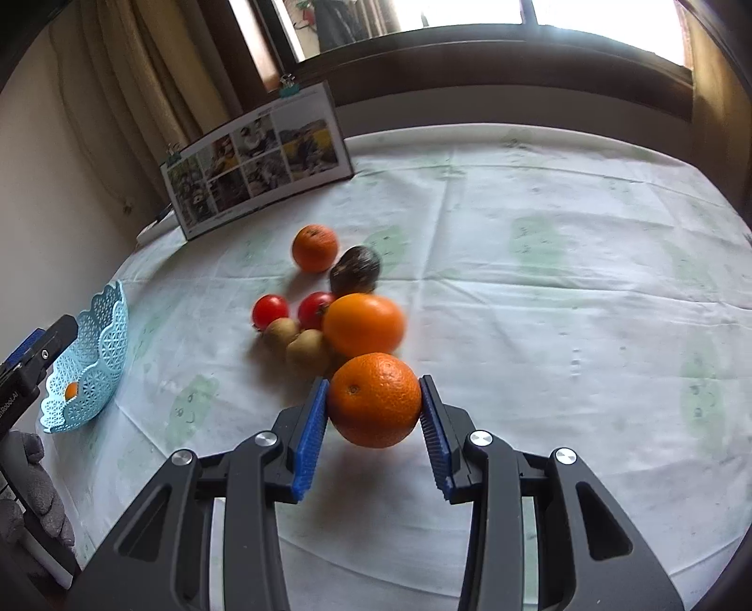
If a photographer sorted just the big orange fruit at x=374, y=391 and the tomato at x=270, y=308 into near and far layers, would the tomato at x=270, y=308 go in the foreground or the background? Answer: the background
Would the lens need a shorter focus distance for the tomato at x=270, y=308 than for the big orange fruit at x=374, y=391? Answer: no
